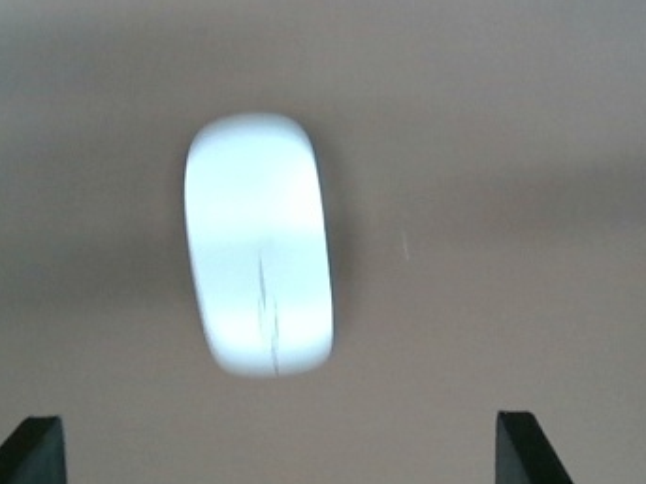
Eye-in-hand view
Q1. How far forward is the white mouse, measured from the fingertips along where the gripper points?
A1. 15.7cm

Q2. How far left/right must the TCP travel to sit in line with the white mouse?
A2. left: 2.2cm

